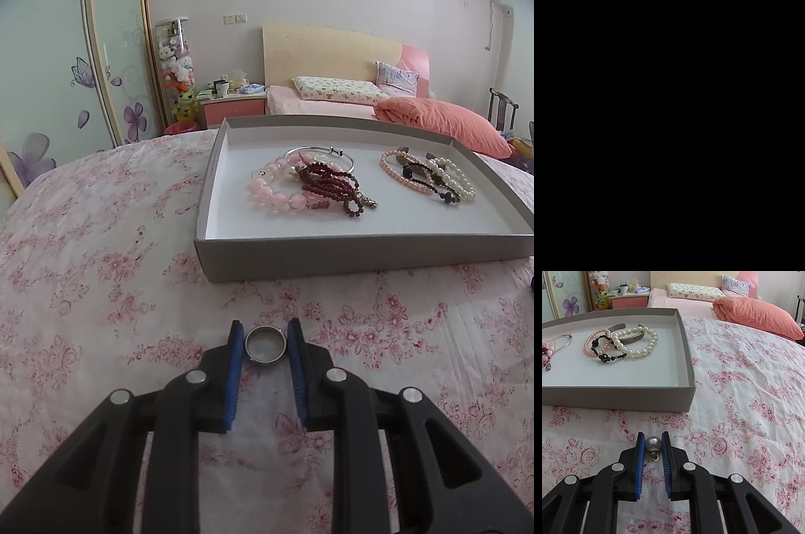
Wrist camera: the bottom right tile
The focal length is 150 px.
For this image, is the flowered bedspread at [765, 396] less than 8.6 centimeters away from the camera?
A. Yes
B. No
B
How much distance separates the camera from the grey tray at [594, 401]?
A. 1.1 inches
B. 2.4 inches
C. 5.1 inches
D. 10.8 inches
C
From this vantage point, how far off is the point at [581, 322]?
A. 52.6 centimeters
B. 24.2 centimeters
B
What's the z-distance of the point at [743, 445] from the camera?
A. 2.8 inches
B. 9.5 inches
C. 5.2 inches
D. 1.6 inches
C
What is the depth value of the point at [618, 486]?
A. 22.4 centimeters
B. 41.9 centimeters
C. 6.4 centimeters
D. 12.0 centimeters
C
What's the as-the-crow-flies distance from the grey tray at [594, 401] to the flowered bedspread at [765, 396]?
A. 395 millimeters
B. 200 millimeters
B
